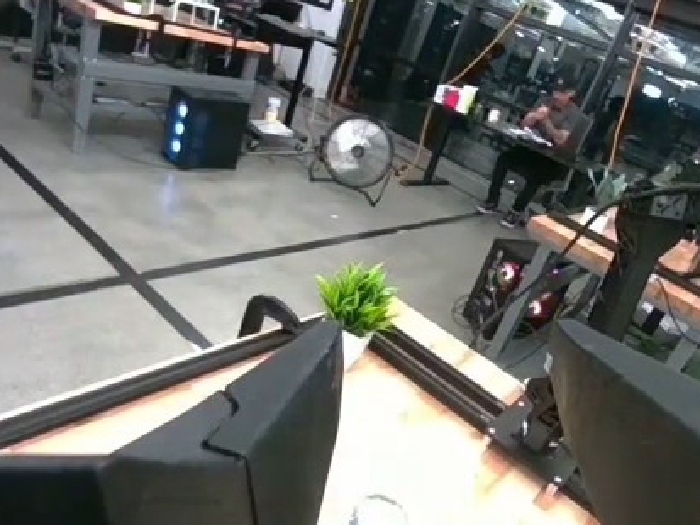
The point at (83, 219) or the point at (587, 99), farther from camera?
A: the point at (587, 99)
B: the point at (83, 219)

A

Which object has the greater depth, the point at (166, 173) or the point at (487, 66)?
A: the point at (166, 173)
B: the point at (487, 66)

B

Kindly provide the distance between the point at (541, 70) and the point at (204, 195).
A: 624 cm
B: 1207 cm
C: 323 cm

C

From where this photo was taken, how far away is the point at (541, 70)?
A: 97 cm
B: 286 cm
C: 490 cm
D: 167 cm

C

ok so the point at (409, 339) and the point at (204, 195), which one is further away from the camera in this shot
A: the point at (204, 195)
B: the point at (409, 339)

A

